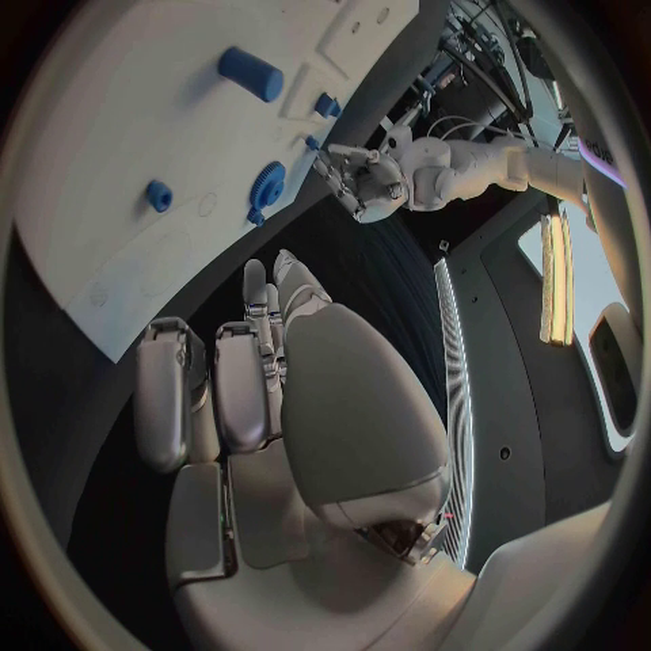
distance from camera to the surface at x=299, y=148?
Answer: 0.22 m
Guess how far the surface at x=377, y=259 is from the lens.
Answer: 1.37 m
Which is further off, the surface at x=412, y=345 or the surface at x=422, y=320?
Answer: The surface at x=422, y=320
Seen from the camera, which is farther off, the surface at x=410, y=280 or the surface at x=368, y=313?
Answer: The surface at x=410, y=280
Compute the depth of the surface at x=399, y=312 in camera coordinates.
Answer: 1.36 m
